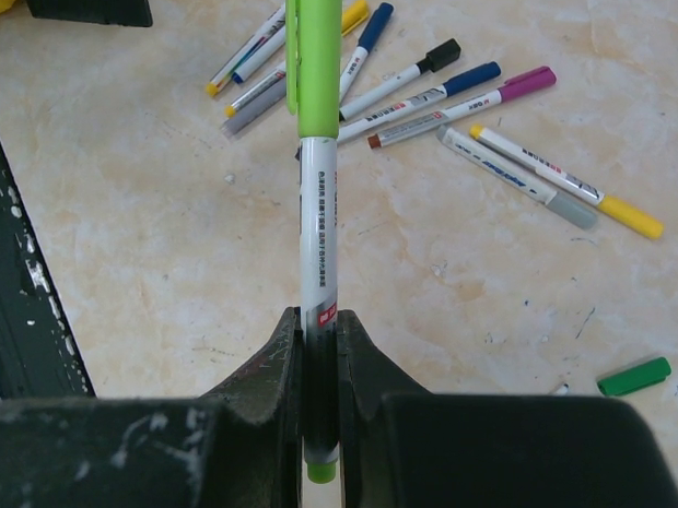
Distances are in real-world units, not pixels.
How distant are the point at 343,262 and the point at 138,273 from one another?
0.160 m

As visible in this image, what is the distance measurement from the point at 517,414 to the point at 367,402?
0.040 meters

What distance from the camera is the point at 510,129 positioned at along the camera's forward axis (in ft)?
1.023

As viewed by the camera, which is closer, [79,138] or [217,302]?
[217,302]

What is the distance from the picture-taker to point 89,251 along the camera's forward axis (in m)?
0.338

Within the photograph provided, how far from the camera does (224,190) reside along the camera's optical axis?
0.332 meters

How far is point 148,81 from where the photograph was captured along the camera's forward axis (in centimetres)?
36.0

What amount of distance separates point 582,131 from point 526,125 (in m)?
0.039

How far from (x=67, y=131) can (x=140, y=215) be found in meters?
0.108

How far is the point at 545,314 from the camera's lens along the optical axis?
0.285 meters

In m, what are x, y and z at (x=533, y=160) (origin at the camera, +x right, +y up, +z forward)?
(0.134, 0.065, 0.295)

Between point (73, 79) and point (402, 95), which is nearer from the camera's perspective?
point (402, 95)

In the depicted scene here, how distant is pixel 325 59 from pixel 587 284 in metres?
0.255

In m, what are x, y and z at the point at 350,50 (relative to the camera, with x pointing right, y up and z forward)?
(0.009, 0.161, 0.339)

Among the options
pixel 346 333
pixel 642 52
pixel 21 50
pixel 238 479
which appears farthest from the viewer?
pixel 21 50

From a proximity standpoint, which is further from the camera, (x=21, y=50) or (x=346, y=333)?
(x=21, y=50)

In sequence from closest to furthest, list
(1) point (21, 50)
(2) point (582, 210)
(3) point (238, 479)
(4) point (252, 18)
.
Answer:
(3) point (238, 479)
(2) point (582, 210)
(4) point (252, 18)
(1) point (21, 50)

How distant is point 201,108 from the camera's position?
0.348 meters

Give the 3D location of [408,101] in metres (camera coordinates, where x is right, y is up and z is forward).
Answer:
(0.051, 0.112, 0.315)

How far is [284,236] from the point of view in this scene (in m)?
0.319

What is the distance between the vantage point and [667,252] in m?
0.282

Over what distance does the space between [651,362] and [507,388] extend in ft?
0.289

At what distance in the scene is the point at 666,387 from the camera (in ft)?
0.879
